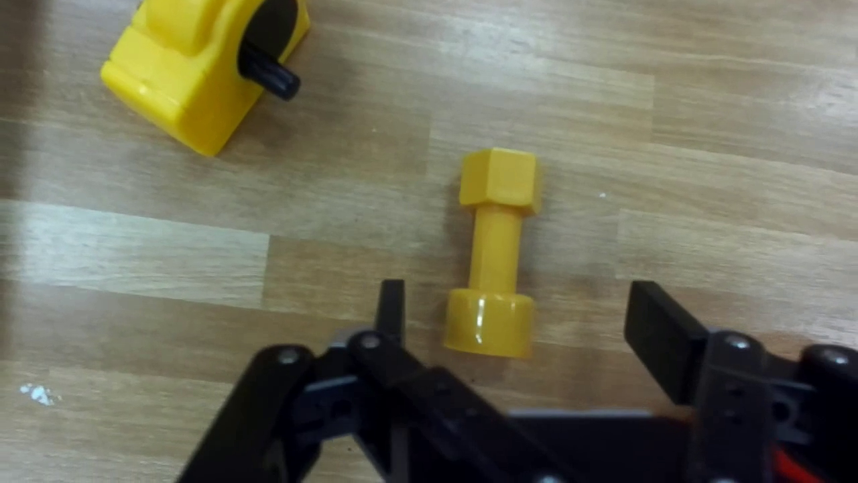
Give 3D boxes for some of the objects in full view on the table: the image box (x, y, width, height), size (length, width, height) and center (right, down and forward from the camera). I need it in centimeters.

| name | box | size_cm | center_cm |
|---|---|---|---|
| yellow plastic toy | [444, 148, 98, 210] | [6.5, 2.6, 2.6] | [2.1, 0.4, 17.0] |

